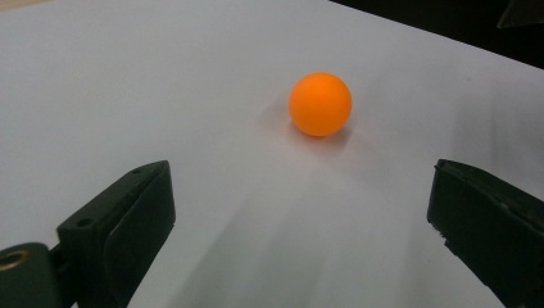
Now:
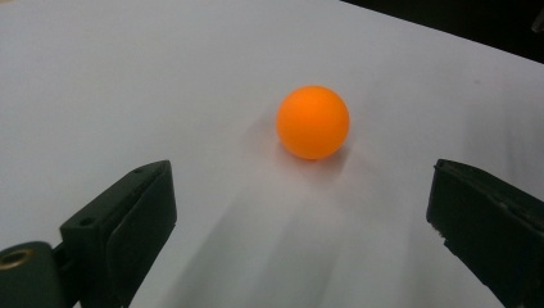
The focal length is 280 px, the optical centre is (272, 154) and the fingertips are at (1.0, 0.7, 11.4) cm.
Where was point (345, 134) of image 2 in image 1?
[349, 113]
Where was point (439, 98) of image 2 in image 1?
[433, 92]
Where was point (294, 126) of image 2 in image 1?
[305, 107]
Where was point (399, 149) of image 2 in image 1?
[396, 133]
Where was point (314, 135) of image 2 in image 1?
[322, 113]
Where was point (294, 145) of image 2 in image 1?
[304, 124]
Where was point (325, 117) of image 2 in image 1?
[331, 99]
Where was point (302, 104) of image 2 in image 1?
[312, 87]
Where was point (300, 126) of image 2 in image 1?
[310, 105]
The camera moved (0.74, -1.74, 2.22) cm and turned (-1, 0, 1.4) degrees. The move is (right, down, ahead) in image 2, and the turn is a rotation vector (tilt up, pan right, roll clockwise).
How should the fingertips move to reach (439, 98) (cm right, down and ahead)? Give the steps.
Same point in image 1: (433, 92)
Lens distortion: small
Without the rotation = (433, 92) rotated by (1, 0, -1.4) degrees = (432, 83)
Disparity in y = 83 - 98 = -15 px
Pixels from centre = 83 - 154 = -71 px
Depth = (focal length * move down - pixels from centre * move ahead) / disparity = (280 * (-1.74) - (-71) * 2.22) / (-15) = (-487.2 - (-157.62)) / (-15) = -329.58 / (-15) = 22.0 cm
Right of the camera = (x - centre x) * depth / focal length = (439 - 272) * 22.0 / 280 = 13.1 cm
Down from the camera = (y - centre y) * depth / focal length = (98 - 154) * 22.0 / 280 = -4.4 cm
Offset = (right, down, depth) - fingertips = (13.1, -4.4, 22.0) - (1.0, 0.7, 11.4) = (12.1, -5.1, 10.6) cm
Would closing now pinch that exact spot? no
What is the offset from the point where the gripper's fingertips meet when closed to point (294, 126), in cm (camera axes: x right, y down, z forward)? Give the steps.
Same point in image 1: (305, 107)
Lens distortion: small
Without the rotation = (305, 107) rotated by (1, 0, -1.4) degrees = (304, 101)
Disparity in y = 101 - 126 = -25 px
Pixels from centre = 101 - 154 = -53 px
Depth = (focal length * move down - pixels from centre * move ahead) / disparity = (280 * (-1.74) - (-53) * 2.22) / (-25) = (-487.2 - (-117.66)) / (-25) = -369.54 / (-25) = 14.8 cm
Right of the camera = (x - centre x) * depth / focal length = (294 - 272) * 14.8 / 280 = 1.2 cm
Down from the camera = (y - centre y) * depth / focal length = (126 - 154) * 14.8 / 280 = -1.5 cm
Offset = (right, down, depth) - fingertips = (1.2, -1.5, 14.8) - (1.0, 0.7, 11.4) = (0.2, -2.2, 3.4) cm
Would closing now pinch that exact spot? no
